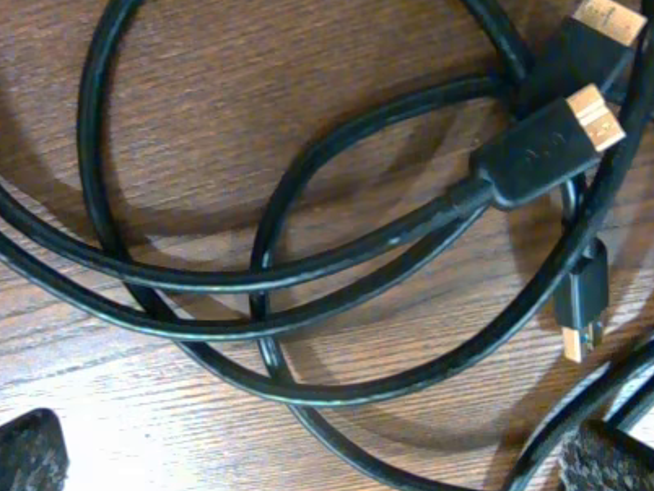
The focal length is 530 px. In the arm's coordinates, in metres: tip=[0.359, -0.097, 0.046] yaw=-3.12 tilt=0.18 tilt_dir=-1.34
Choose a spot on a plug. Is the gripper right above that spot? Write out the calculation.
Plug: at (545, 150)
Spot straight below the gripper: (332, 322)
Gap right in the image ≈ 0.042 m
Gap up in the image ≈ 0.050 m
Image right, in the arm's axes = (cos(yaw), sin(yaw)) = (cos(-3.12), sin(-3.12)) = (-1.000, -0.022)
Image up, in the arm's axes = (-sin(yaw), cos(yaw)) = (0.022, -1.000)
Move = gap right × image right + gap up × image up = 0.042 × (-1.000, -0.022) + 0.050 × (0.022, -1.000) = (-0.041, -0.051) m
Target = tip + move = (0.359, -0.097) + (-0.041, -0.051) = (0.318, -0.148) m
Length of the move = √((-0.041)² + (-0.051)²) = 0.065 m
Lined up (within 0.02 m)? 0.065 ≥ 0.02, so no
